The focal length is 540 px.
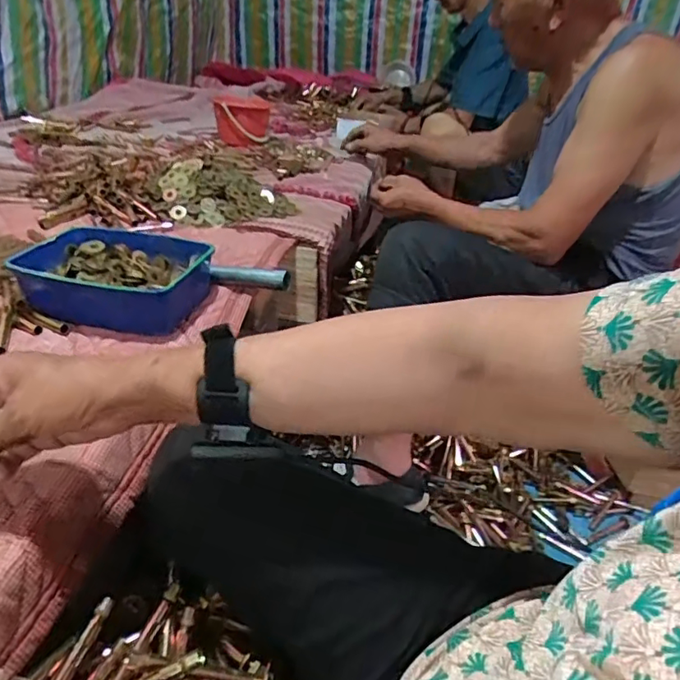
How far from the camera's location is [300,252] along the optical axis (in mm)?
902

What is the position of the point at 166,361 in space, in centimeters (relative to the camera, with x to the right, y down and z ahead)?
(-12.0, 1.5, 37.5)

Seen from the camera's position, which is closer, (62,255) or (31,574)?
(31,574)

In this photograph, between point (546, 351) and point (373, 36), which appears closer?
point (546, 351)

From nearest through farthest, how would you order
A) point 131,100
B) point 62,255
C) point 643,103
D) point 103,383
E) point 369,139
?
point 103,383 → point 62,255 → point 643,103 → point 369,139 → point 131,100

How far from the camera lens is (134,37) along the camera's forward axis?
1890 mm

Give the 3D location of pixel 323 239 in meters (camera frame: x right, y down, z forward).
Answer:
(-0.028, -0.174, 0.939)

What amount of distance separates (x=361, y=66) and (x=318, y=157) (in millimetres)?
1433

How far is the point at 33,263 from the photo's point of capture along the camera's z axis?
0.665 meters

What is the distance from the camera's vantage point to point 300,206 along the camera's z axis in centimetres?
104.2

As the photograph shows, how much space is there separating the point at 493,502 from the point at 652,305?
876mm

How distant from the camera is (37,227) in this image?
2.777 feet

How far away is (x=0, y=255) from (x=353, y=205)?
0.675 metres

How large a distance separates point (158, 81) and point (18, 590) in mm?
2072

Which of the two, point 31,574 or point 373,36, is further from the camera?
point 373,36

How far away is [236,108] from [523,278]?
856 millimetres

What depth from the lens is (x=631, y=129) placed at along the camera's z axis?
37.92 inches

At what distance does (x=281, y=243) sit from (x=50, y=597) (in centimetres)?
58.8

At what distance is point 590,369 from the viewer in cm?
27.6

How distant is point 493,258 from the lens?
0.883 metres

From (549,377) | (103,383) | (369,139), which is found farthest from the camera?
(369,139)

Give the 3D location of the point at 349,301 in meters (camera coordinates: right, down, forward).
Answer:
(0.021, -0.085, 1.209)

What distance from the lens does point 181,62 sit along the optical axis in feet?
7.084
